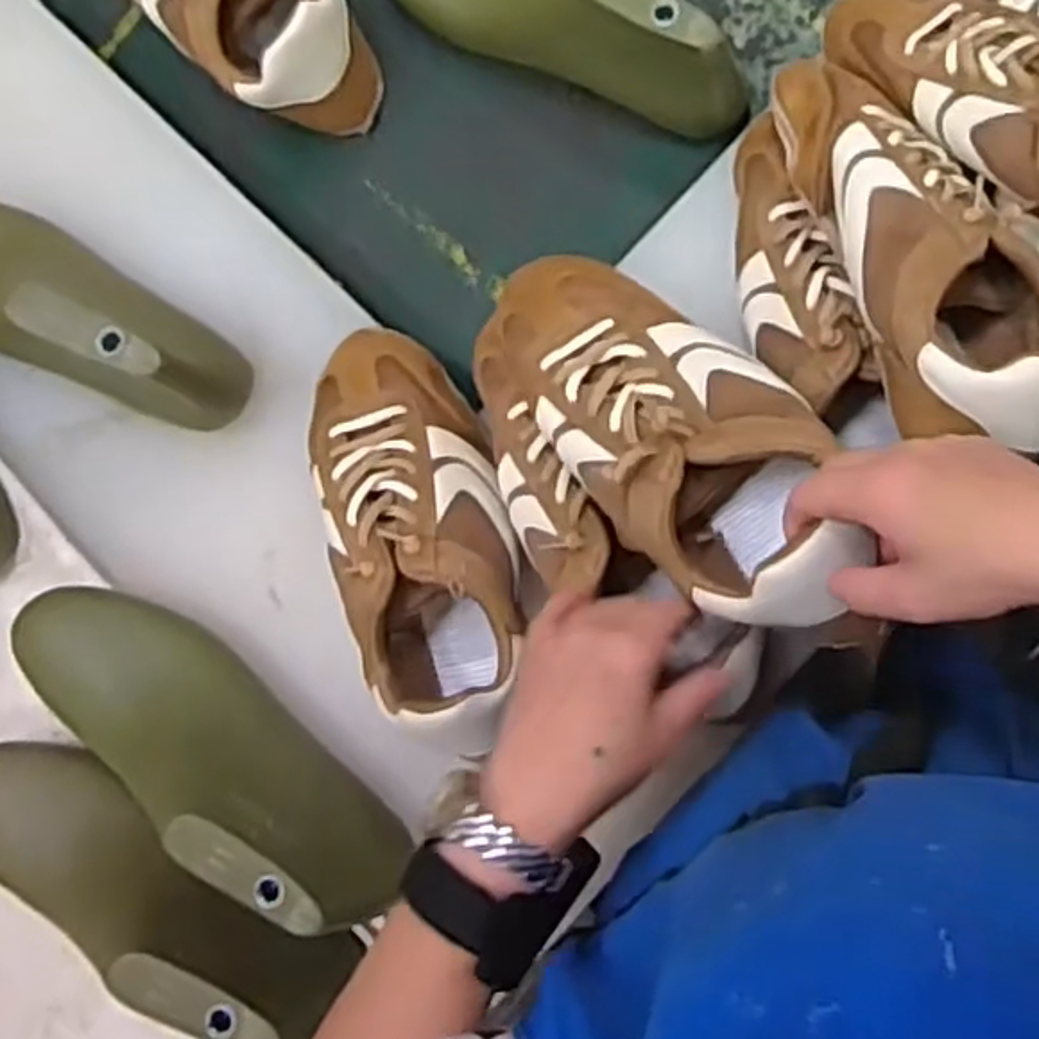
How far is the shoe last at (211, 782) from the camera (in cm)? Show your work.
Opposite edges: (44, 592), (368, 919)
True span ~ 25.5 cm
Span in the image = sqrt((368 - 44)**2 + (919 - 592)**2) = 460 px
Focal length ~ 1050 px
Distance from the camera = focal length * true span / span in the image = 1050 * 25.5 / 460 = 58.2 cm
